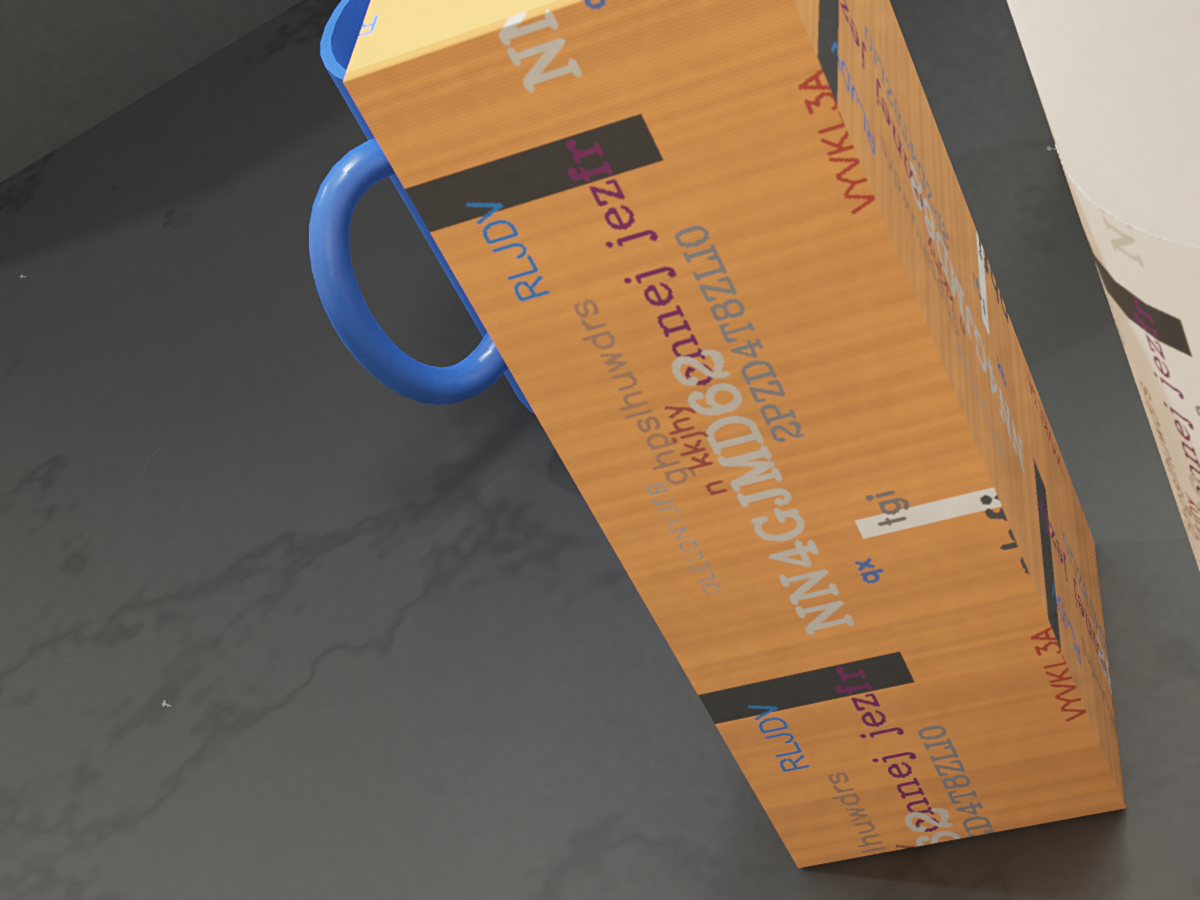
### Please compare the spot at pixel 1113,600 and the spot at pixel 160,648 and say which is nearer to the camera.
spot at pixel 1113,600

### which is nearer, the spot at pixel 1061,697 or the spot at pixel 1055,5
spot at pixel 1055,5

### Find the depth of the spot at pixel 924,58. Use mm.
628

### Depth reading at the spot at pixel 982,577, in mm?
361

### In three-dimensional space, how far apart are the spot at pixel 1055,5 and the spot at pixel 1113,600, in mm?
210

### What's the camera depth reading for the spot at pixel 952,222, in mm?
376

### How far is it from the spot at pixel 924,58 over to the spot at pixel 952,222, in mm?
266

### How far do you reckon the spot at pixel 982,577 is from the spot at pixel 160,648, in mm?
280

